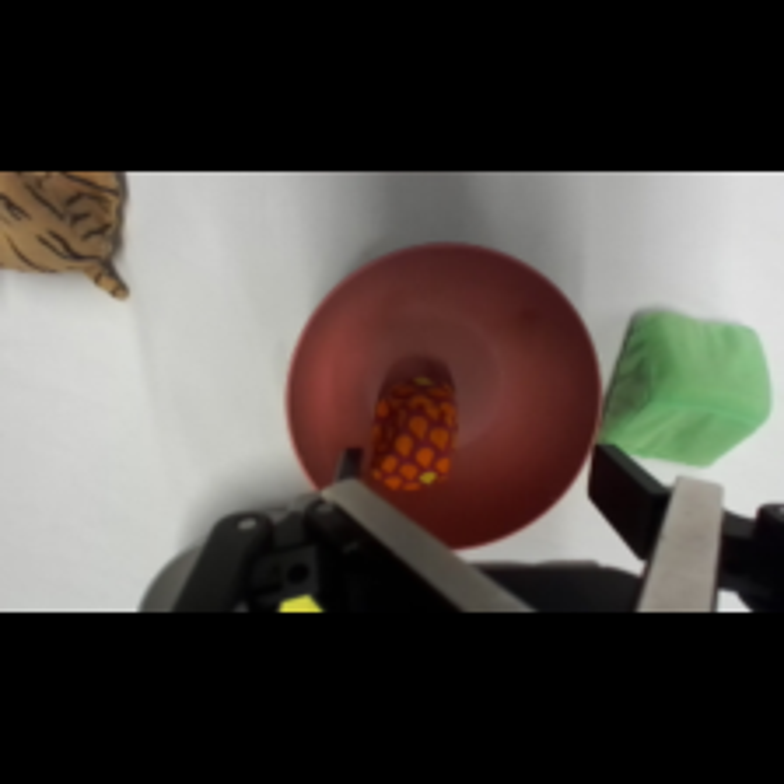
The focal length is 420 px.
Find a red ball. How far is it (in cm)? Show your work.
Position in the image: (418, 432)
Opposite edges: (407, 490), (421, 375)
Span in pixels = √((421 - 407)² + (490 - 375)²) = 116 px
True span ≈ 7.2 cm
Depth = focal length × true span / span in pixels = 420 × 7.2 / 116 = 26.1 cm
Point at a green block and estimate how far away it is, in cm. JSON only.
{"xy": [691, 386], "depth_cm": 24.1}
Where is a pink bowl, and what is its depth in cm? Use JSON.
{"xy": [509, 334], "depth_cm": 26.8}
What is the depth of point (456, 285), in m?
0.250
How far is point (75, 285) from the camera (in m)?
0.277
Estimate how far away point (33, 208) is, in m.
0.205
